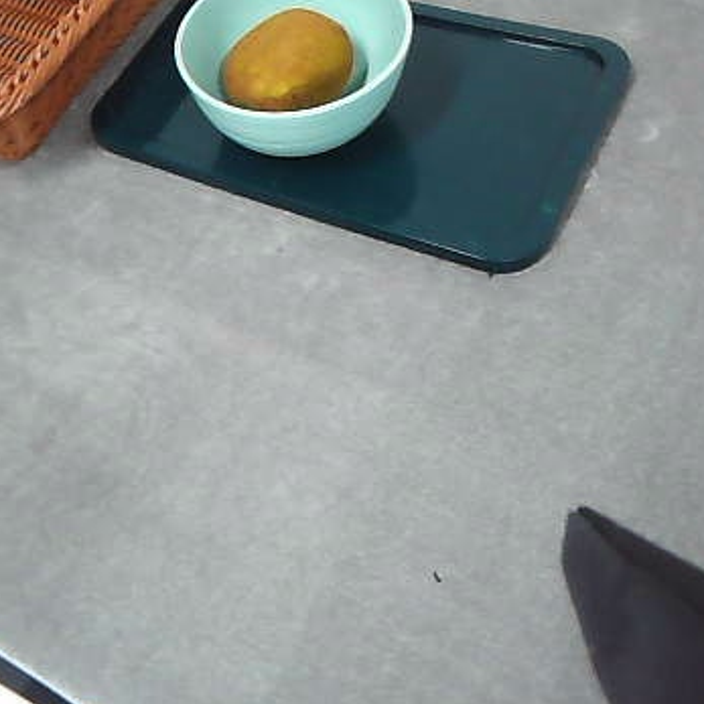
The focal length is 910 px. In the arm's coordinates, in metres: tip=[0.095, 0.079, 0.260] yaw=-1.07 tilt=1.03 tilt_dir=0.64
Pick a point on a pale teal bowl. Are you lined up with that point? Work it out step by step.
Pale teal bowl: pixel (331, 124)
Spot straight below the gripper: below the image
Offset right in the image ≈ 0.009 m
Offset up in the image ≈ 0.293 m
Image right, in the arm's axes = (cos(yaw), sin(yaw)) = (cos(-1.07), sin(-1.07)) = (0.480, -0.877)
Image up, in the arm's axes = (-sin(yaw), cos(yaw)) = (0.877, 0.480)
Move = offset right * image right + offset up * image up = 0.009 * (0.480, -0.877) + 0.293 * (0.877, 0.480) = (0.261, 0.133) m
New position = tip + move = (0.095, 0.079) + (0.261, 0.133) = (0.356, 0.212) m
Distance to move = sqrt(0.261^2 + 0.133^2) = 0.293 m
Lined up (within 0.02 m)? 0.293 >= 0.02, so no
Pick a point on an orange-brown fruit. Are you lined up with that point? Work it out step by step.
Orange-brown fruit: pixel (289, 61)
Spot straight below the gripper: below the image
Offset right in the image ≈ -0.009 m
Offset up in the image ≈ 0.332 m
Image right, in the arm's axes = (cos(yaw), sin(yaw)) = (cos(-1.07), sin(-1.07)) = (0.480, -0.877)
Image up, in the arm's axes = (-sin(yaw), cos(yaw)) = (0.877, 0.480)
Move = offset right * image right + offset up * image up = -0.009 * (0.480, -0.877) + 0.332 * (0.877, 0.480) = (0.287, 0.167) m
New position = tip + move = (0.095, 0.079) + (0.287, 0.167) = (0.382, 0.246) m
Distance to move = sqrt(0.287^2 + 0.167^2) = 0.332 m
Lined up (within 0.02 m)? 0.332 >= 0.02, so no
